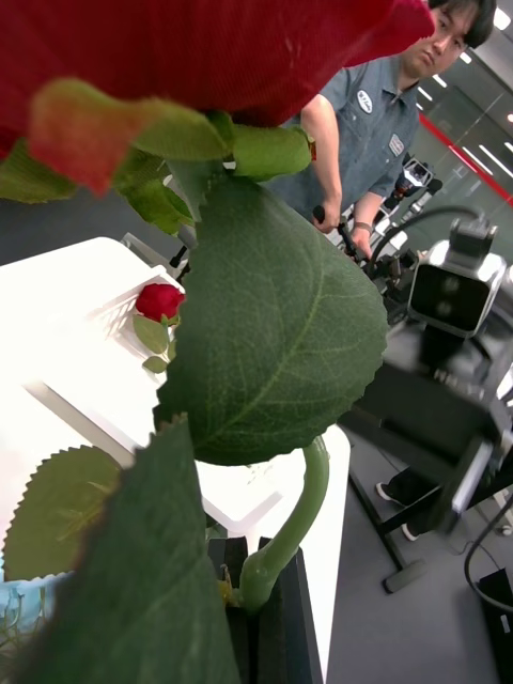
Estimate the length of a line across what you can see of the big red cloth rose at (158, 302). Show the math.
Real size ≈ 6.7 cm
Edges: (150, 319), (168, 284)
Size in the image = sqrt((168 - 150)^2 + (319 - 284)^2) = 39 px
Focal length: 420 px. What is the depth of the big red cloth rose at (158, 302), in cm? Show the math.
Distance = focal length * real size / size in the image = 420 * 6.7 / 39 = 72.2 cm
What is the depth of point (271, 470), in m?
0.602
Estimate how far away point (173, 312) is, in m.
0.678
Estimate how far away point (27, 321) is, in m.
0.627
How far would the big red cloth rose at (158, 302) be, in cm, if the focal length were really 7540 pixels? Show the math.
Distance = focal length * real size / size in the image = 7540 * 6.7 / 39 = 1295.3 cm
